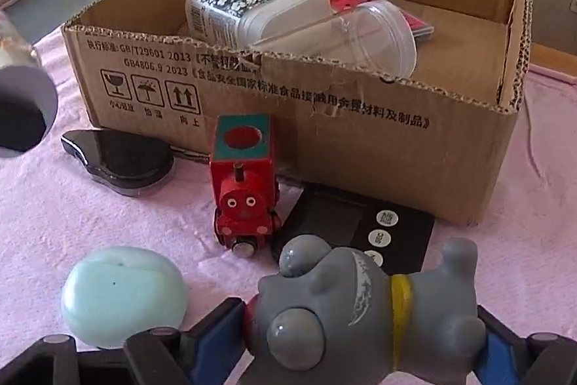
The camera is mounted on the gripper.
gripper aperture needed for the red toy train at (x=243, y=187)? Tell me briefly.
I'd estimate 1.2 in.
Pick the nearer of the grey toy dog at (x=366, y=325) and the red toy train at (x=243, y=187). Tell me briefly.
It looks like the grey toy dog is nearer.
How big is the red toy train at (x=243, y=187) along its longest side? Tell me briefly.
I make the red toy train at (x=243, y=187) about 2.6 in.
